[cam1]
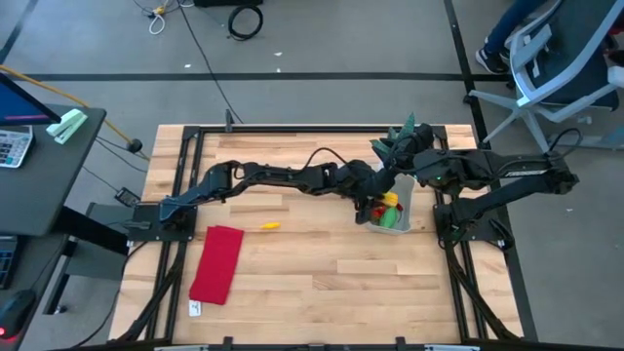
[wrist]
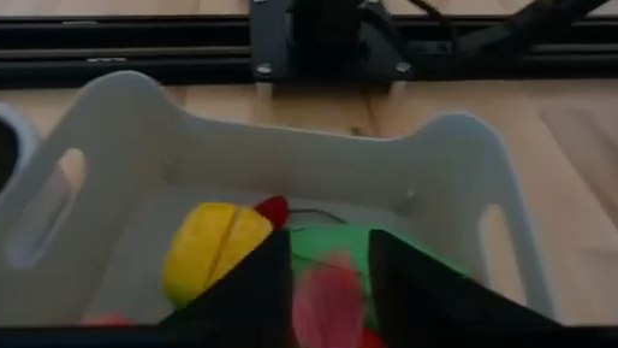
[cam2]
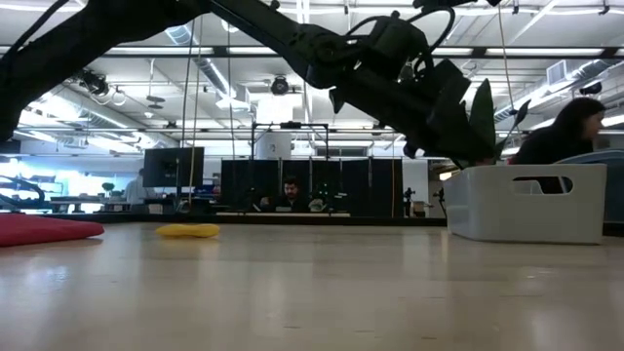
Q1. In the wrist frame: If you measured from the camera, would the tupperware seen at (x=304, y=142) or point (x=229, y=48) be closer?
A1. The tupperware seen at (x=304, y=142)

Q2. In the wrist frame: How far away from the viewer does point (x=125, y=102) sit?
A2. Roughly 19.4 cm

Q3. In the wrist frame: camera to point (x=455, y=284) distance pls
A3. Roughly 7.2 cm

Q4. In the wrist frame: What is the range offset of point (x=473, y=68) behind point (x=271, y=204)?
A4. Roughly 11.9 cm

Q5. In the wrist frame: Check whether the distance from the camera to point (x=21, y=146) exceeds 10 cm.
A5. Yes

